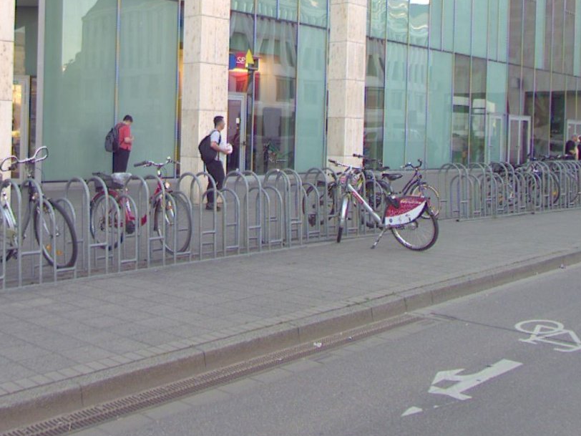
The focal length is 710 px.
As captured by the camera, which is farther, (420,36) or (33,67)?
(420,36)

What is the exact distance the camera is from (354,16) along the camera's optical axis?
17.8m

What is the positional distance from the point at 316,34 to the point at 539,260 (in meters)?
14.5

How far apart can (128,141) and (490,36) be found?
67.6 feet

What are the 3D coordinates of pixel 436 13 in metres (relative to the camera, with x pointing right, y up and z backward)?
(5.33, 7.42, -27.87)

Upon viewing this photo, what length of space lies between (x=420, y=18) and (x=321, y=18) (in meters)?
6.06

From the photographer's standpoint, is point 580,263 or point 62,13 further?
point 62,13

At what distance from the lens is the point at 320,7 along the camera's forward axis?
22.3 m

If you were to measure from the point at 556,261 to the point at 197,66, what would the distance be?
735cm

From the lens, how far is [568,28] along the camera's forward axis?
44.4 m

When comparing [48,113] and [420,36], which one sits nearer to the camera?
[48,113]

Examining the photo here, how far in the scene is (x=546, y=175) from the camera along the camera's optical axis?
15.6 meters

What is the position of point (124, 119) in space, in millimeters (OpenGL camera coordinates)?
(-3767, 2139, -15823)

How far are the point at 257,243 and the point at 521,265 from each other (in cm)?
300

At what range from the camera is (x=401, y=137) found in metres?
26.6

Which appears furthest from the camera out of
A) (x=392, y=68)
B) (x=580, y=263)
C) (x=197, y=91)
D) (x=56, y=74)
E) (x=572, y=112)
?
(x=572, y=112)

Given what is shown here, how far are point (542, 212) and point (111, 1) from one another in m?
9.96

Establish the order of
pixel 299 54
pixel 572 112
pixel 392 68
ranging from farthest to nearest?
1. pixel 572 112
2. pixel 392 68
3. pixel 299 54

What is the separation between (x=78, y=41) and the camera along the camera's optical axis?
15.2 meters

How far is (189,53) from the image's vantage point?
13975 mm

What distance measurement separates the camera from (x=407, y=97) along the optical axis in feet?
87.2

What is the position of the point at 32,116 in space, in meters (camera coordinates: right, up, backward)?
(-6.01, 2.25, -15.80)

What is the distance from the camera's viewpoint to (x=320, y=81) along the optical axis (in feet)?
73.9
